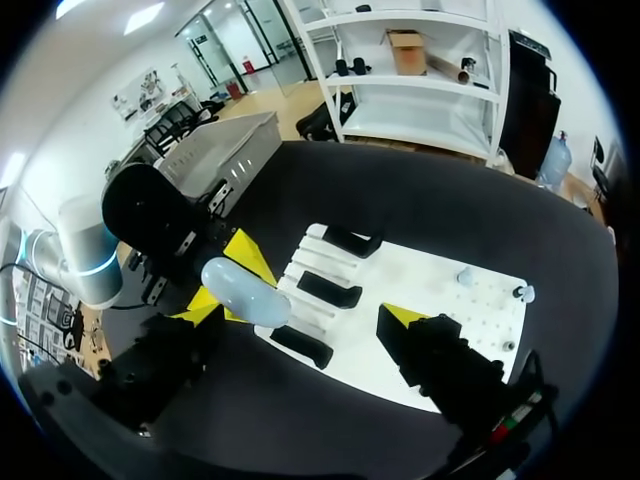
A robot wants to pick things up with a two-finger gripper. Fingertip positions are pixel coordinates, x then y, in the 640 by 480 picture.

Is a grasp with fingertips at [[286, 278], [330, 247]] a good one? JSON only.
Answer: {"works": false, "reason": "misses"}

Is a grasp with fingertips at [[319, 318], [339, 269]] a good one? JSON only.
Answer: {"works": true}

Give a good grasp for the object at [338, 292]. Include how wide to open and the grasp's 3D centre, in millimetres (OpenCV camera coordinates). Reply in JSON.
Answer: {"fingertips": [[323, 312], [340, 276]], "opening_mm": 43, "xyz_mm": [25, 63, 212]}

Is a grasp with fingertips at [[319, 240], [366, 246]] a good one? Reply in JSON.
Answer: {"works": false, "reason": "finger_hits_object"}

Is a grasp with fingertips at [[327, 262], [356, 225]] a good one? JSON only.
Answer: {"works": true}

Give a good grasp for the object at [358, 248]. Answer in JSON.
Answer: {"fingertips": [[345, 262], [360, 231]]}

